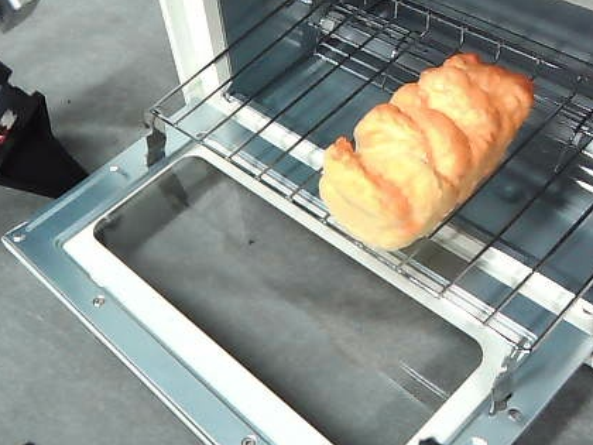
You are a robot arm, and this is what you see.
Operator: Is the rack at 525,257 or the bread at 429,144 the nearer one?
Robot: bread
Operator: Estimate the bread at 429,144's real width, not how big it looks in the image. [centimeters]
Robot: 5.6
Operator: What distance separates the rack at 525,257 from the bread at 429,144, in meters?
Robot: 0.101
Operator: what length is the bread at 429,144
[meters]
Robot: 0.104
